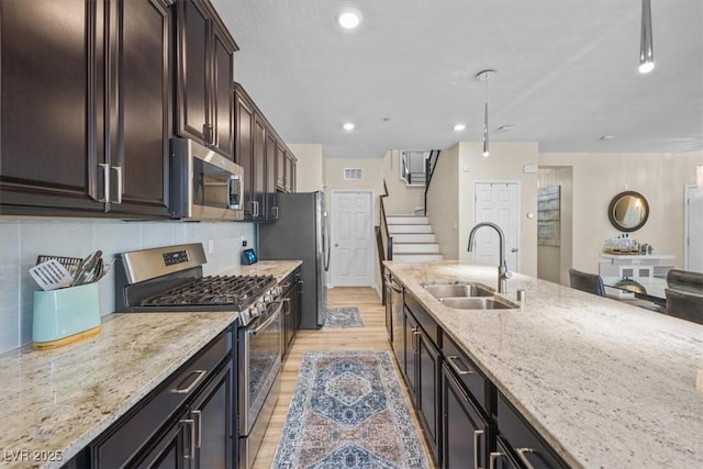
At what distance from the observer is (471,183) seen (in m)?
5.34

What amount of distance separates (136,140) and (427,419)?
6.58 ft

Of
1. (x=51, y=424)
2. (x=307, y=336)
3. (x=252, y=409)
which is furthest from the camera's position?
(x=307, y=336)

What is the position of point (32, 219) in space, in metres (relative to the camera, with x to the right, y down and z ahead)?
(-1.18, -0.06, 1.14)

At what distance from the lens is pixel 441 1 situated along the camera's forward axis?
6.49 feet

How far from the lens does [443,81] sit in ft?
10.2

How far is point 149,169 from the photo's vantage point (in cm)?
131

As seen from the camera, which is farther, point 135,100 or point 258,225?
point 258,225

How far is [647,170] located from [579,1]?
20.0 feet

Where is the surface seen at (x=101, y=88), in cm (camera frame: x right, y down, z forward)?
(-83, -49, 103)

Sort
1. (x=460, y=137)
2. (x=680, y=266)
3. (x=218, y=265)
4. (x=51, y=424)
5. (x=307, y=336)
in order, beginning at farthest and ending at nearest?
(x=680, y=266) → (x=460, y=137) → (x=307, y=336) → (x=218, y=265) → (x=51, y=424)

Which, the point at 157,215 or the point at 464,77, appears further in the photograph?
the point at 464,77

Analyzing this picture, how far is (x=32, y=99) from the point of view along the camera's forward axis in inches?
32.0

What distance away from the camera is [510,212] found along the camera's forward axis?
5.40 m

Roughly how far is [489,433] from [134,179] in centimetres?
157

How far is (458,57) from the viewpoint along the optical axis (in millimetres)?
2666

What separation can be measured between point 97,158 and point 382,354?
2898 mm

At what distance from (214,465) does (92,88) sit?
1.51 meters

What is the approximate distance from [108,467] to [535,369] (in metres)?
1.16

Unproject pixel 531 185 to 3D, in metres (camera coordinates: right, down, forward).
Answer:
(3.15, -0.87, 5.39)

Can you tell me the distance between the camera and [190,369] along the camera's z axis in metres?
1.13

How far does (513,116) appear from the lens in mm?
4094
